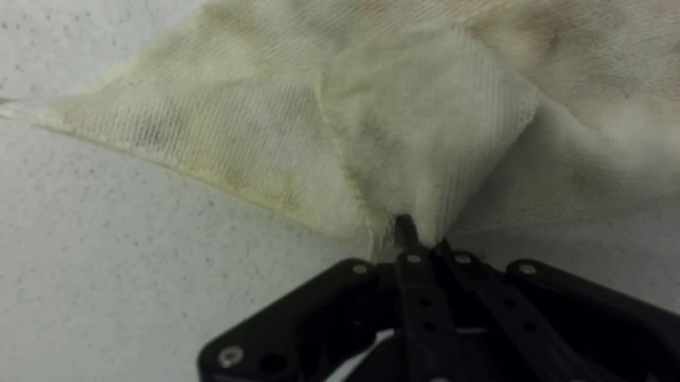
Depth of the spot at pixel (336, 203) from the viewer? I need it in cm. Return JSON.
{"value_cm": 18.8}
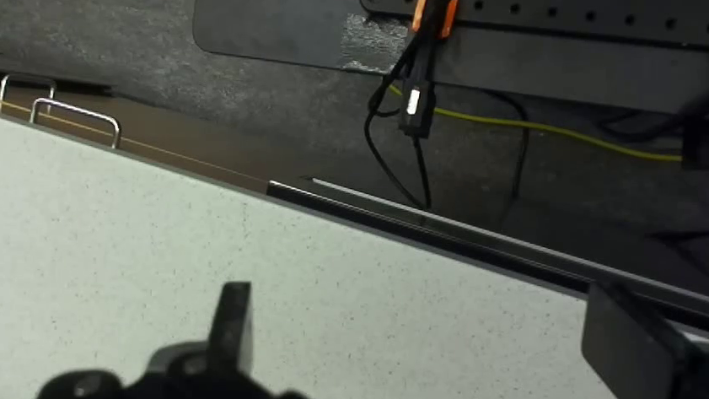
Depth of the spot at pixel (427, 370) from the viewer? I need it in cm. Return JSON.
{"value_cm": 48.9}
